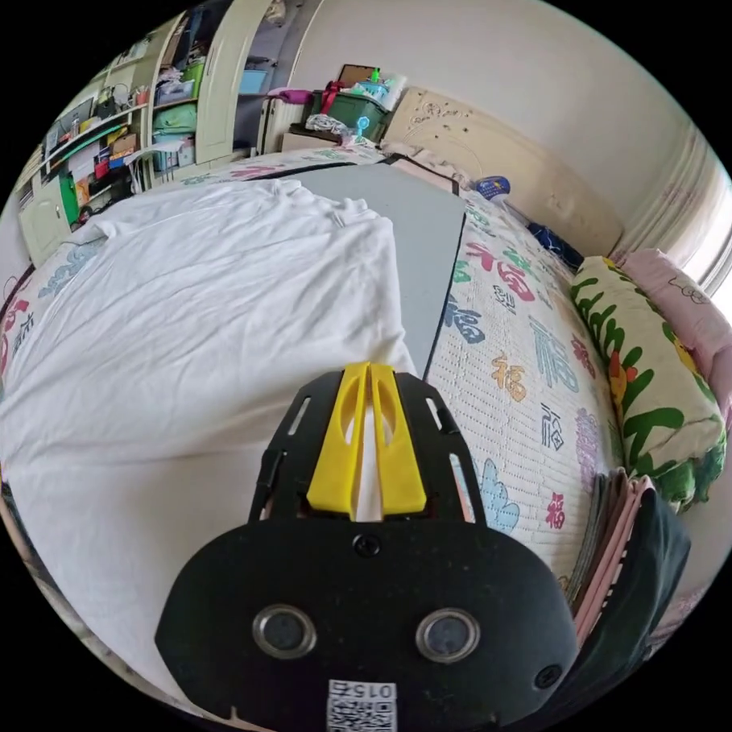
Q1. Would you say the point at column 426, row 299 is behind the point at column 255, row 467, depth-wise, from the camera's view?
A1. Yes.

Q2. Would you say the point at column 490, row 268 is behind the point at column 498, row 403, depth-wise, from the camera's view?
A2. Yes.

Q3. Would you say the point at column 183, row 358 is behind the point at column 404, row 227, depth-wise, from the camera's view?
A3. No.

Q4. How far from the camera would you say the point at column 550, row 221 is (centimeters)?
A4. 156.2 cm.

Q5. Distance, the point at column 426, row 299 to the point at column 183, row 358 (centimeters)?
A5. 37.5 cm.

